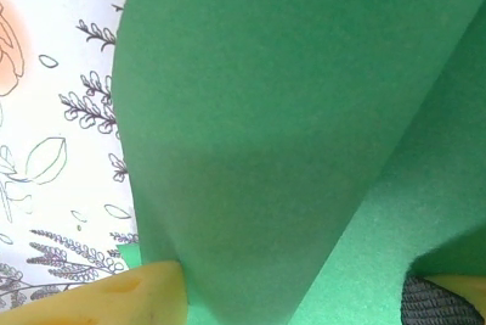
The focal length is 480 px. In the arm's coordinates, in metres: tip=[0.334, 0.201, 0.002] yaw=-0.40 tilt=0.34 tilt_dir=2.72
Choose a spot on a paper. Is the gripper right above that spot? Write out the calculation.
Paper: at (342, 52)
Where the gripper would land: (313, 280)
Offset right in the image ~ 0.006 m
Offset up in the image ~ 0.048 m
Image right, in the arm's axes = (cos(yaw), sin(yaw)) = (cos(-0.40), sin(-0.40)) = (0.921, -0.389)
Image up, in the arm's axes = (-sin(yaw), cos(yaw)) = (0.389, 0.921)
Move = offset right * image right + offset up * image up = 0.006 * (0.921, -0.389) + 0.048 * (0.389, 0.921) = (0.024, 0.042) m
Goal = tip + move = (0.334, 0.201) + (0.024, 0.042) = (0.358, 0.243) m
Length of the move = sqrt(0.024**2 + 0.042**2) = 0.048 m
Lined up (within 0.02 m)? 0.048 >= 0.02, so no
